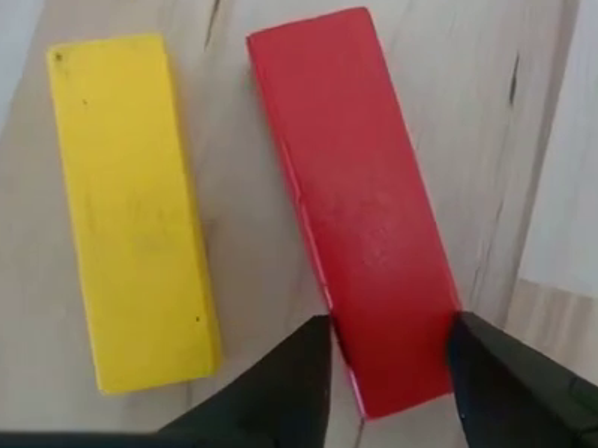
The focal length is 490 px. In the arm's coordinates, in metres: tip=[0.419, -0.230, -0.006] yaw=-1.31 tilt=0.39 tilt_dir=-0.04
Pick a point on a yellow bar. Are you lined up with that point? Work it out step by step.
Yellow bar: at (132, 207)
Going straight down, the gripper lands at: (392, 337)
Error right in the image: about -0.052 m
Error up in the image: about 0.027 m
Image right, in the arm's axes = (cos(yaw), sin(yaw)) = (cos(-1.31), sin(-1.31)) = (0.258, -0.966)
Image up, in the arm's axes = (-sin(yaw), cos(yaw)) = (0.966, 0.258)
Move = error right * image right + error up * image up = -0.052 * (0.258, -0.966) + 0.027 * (0.966, 0.258) = (0.013, 0.057) m
Target = tip + move = (0.419, -0.230) + (0.013, 0.057) = (0.432, -0.173) m
Distance to move = sqrt(0.013^2 + 0.057^2) = 0.058 m
Lined up (within 0.02 m)? 0.058 >= 0.02, so no
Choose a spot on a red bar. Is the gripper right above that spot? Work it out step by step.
Red bar: at (363, 207)
Going straight down, the gripper lands at: (392, 337)
Error right in the image: about -0.008 m
Error up in the image: about 0.027 m
Image right, in the arm's axes = (cos(yaw), sin(yaw)) = (cos(-1.31), sin(-1.31)) = (0.258, -0.966)
Image up, in the arm's axes = (-sin(yaw), cos(yaw)) = (0.966, 0.258)
Move = error right * image right + error up * image up = -0.008 * (0.258, -0.966) + 0.027 * (0.966, 0.258) = (0.024, 0.015) m
Target = tip + move = (0.419, -0.230) + (0.024, 0.015) = (0.443, -0.215) m
Distance to move = sqrt(0.024^2 + 0.015^2) = 0.028 m
Lined up (within 0.02 m)? 0.028 >= 0.02, so no
